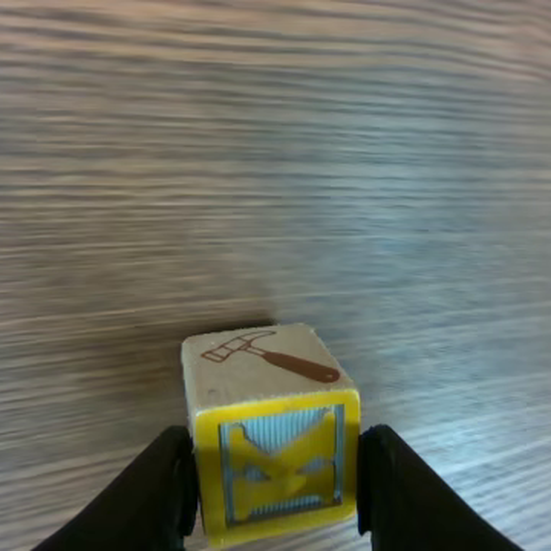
Operator: How would you describe where the yellow wooden letter cube is, relative to the fingers, on all three gripper axes? (Unit: inches)
Robot: left 0.0; up 0.6; back 0.1
